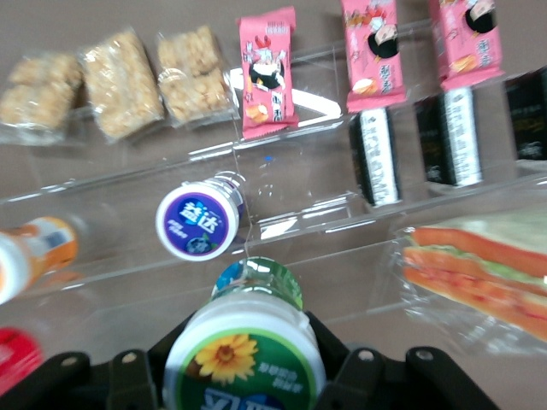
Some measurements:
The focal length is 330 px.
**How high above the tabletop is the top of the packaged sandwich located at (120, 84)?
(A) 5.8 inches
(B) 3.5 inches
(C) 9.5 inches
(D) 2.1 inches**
D

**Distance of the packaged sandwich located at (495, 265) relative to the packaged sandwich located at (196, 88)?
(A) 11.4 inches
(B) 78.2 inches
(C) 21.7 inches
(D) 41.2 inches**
A

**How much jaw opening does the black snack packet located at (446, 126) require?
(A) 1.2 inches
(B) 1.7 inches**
B

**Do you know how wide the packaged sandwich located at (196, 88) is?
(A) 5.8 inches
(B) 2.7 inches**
B

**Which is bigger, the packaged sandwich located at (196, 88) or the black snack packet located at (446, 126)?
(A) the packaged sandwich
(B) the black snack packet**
A

